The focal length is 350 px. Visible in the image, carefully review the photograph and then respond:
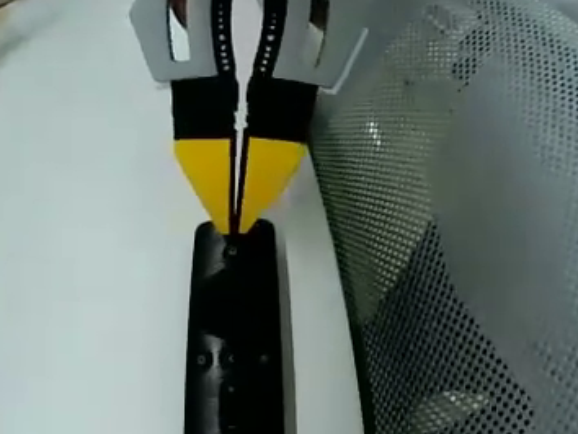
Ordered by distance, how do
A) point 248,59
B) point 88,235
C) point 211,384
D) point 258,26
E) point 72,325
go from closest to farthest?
point 211,384, point 72,325, point 88,235, point 248,59, point 258,26

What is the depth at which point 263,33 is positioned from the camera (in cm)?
10.6

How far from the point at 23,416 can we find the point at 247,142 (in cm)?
15.1

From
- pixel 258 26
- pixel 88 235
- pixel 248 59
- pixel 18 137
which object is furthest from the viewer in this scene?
pixel 258 26

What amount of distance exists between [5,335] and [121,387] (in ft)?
0.243

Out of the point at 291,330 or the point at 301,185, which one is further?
the point at 301,185

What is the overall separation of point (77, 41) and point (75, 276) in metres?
0.376

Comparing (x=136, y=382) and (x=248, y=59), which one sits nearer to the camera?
(x=136, y=382)

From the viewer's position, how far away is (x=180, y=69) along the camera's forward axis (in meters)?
0.101

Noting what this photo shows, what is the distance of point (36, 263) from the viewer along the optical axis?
148 millimetres

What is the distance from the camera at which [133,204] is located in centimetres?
17.7

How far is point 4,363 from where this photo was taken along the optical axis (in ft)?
0.369

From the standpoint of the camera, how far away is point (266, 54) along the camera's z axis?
109mm

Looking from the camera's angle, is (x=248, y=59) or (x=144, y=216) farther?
(x=248, y=59)

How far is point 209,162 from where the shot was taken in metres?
0.119

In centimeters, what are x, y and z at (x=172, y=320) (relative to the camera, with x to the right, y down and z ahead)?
(-5.1, 4.4, 13.8)

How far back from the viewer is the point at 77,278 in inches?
5.74

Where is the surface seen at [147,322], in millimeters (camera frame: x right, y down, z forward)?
(-62, 44, 136)

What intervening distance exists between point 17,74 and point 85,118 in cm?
21.6

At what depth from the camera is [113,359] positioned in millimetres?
123

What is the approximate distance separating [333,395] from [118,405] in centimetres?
9.0

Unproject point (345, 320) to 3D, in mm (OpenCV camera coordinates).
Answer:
(26, 45, 148)

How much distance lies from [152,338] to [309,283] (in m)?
0.075
